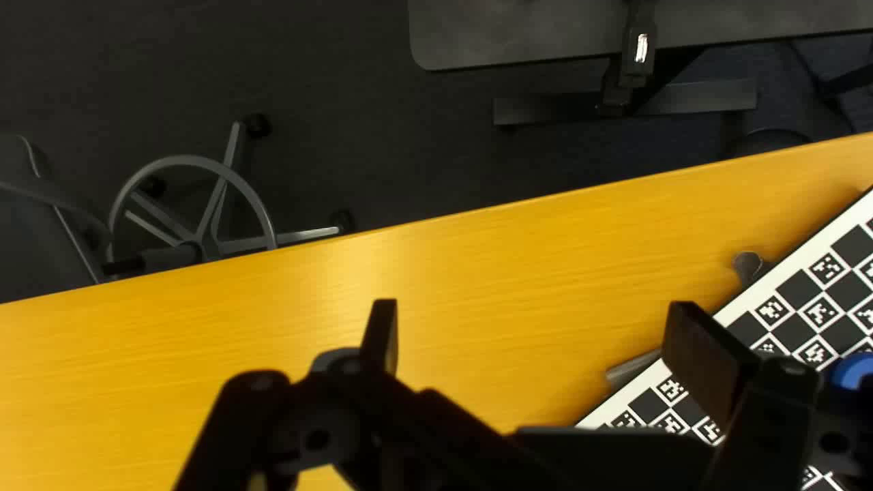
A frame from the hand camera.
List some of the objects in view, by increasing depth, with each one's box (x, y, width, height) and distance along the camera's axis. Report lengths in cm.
1. black and white checkerboard: [578, 192, 295, 299], 31.7 cm
2. gray metal bar: [634, 78, 123, 37], 114.0 cm
3. gray metal bar: [196, 177, 30, 62], 135.5 cm
4. gray metal bar: [130, 191, 64, 50], 137.6 cm
5. gray metal bar: [219, 226, 121, 29], 138.0 cm
6. gray metal bar: [210, 121, 36, 120], 139.4 cm

